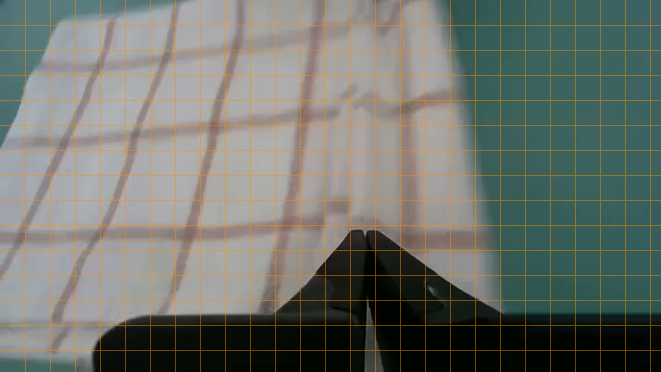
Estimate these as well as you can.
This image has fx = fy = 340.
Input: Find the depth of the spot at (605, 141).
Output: 154 millimetres.
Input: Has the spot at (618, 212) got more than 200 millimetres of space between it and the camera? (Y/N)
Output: N.
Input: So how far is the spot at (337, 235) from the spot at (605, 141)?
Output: 133 millimetres.
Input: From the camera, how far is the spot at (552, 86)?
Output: 174 millimetres.
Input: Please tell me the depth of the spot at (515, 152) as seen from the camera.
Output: 163 millimetres.
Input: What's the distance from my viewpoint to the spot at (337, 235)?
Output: 161 millimetres.
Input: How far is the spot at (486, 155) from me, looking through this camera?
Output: 166 millimetres.
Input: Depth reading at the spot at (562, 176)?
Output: 152 millimetres.
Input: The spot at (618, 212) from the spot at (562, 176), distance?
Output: 25 millimetres.
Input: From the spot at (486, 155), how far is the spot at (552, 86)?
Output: 54 millimetres.
